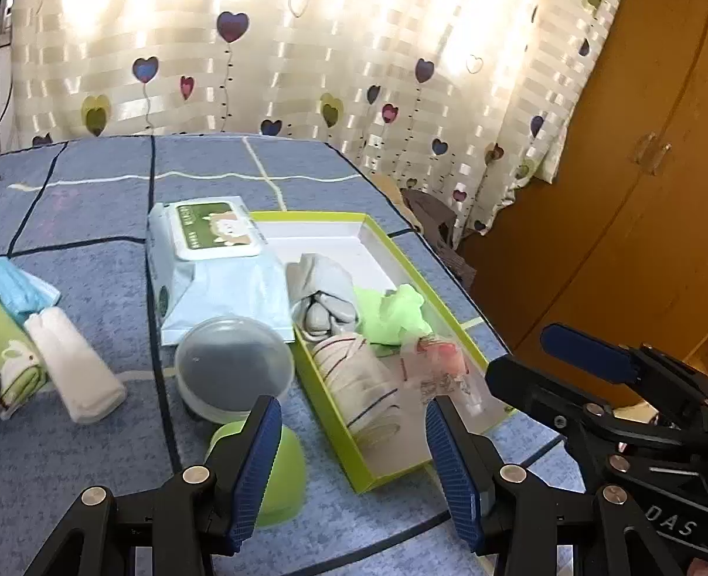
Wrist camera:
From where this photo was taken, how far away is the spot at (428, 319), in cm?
35.7 cm, roughly.
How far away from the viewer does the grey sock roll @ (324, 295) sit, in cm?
Roughly 28.8 cm from the viewpoint.
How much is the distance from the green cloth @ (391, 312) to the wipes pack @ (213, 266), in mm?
Just about 166 mm.
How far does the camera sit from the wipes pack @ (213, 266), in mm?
Estimated at 229 mm.
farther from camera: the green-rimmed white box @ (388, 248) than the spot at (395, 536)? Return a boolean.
True
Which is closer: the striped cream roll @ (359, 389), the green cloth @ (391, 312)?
the striped cream roll
